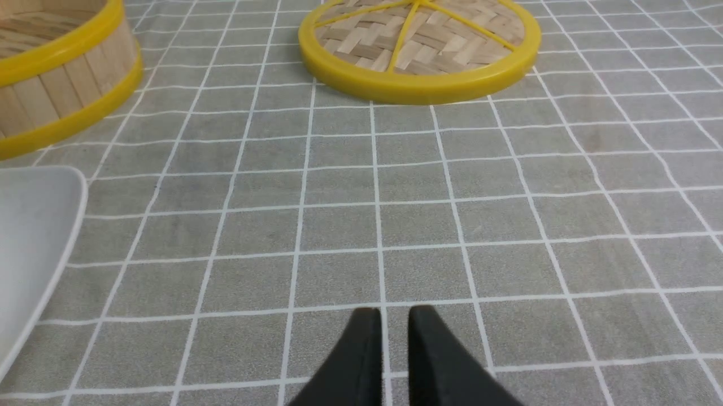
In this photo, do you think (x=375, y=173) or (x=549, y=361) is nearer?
(x=549, y=361)

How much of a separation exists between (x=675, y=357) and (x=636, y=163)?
14.9 centimetres

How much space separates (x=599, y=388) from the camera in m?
0.23

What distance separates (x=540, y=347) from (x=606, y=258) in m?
0.07

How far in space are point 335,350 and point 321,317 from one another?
6.81 inches

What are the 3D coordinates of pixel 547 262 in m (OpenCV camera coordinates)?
(0.097, 0.028, 0.283)

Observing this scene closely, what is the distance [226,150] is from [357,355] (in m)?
0.31

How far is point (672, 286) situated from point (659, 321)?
26mm

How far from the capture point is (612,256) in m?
0.28

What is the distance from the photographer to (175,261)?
0.962ft

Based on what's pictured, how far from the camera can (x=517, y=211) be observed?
31.3 centimetres

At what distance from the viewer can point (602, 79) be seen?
1.395 ft

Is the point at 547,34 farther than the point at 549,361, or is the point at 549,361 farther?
the point at 547,34

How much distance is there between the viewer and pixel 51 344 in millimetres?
254

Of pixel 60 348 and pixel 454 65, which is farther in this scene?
pixel 454 65

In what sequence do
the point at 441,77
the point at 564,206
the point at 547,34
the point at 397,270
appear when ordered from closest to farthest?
the point at 397,270
the point at 564,206
the point at 441,77
the point at 547,34

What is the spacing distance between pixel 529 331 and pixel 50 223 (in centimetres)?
27.6

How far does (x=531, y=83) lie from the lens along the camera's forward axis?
16.74 inches

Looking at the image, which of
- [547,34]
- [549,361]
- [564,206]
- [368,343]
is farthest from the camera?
[547,34]

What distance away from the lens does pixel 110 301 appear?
0.27 metres

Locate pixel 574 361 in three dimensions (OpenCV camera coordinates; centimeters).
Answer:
(9.3, 6.9, 23.9)

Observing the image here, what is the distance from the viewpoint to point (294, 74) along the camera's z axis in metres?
0.45

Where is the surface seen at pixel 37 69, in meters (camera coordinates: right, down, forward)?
(-0.230, -0.098, 0.352)
